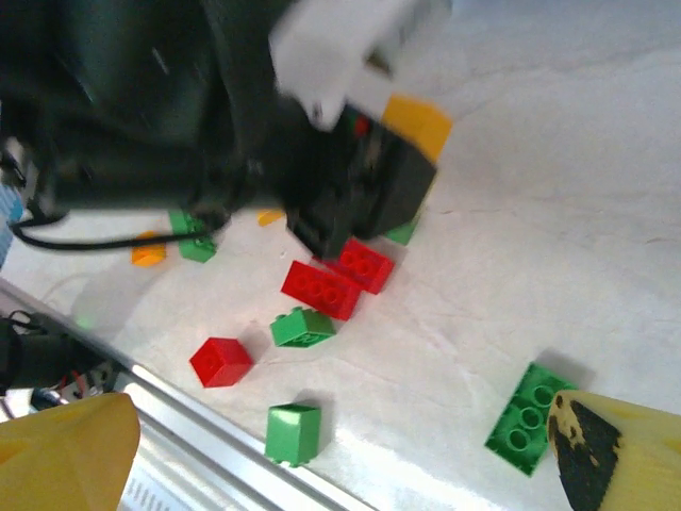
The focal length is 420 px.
From the camera's view, relative to the green brick located at column 305, row 327, the green lego located at column 516, row 439 is on the right.
The way the green brick located at column 305, row 327 must go, vertically in the frame, to land at the green lego located at column 516, row 439 is down.
